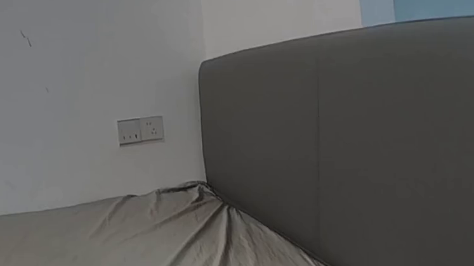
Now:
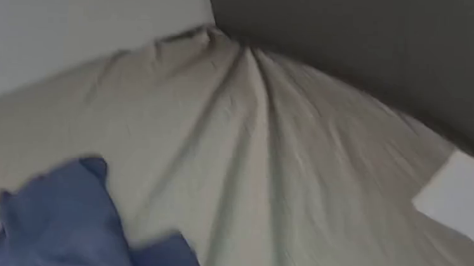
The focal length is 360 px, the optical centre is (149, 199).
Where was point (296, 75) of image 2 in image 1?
[253, 232]
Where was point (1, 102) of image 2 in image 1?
[30, 218]
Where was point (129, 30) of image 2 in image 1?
[137, 179]
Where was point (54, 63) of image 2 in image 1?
[75, 195]
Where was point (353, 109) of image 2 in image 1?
[283, 261]
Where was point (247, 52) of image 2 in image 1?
[224, 210]
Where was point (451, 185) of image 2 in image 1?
out of view
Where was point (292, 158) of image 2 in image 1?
out of view
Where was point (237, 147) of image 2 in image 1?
out of view
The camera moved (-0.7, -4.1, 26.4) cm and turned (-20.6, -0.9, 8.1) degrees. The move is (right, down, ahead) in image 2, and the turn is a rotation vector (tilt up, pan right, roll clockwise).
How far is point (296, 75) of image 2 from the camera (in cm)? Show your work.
Same point in image 1: (253, 232)
Lens distortion: too large to triangulate
Estimated depth ≈ 63.0 cm
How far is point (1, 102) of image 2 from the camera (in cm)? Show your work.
Same point in image 1: (30, 218)
Lens distortion: too large to triangulate
Estimated depth ≈ 93.4 cm
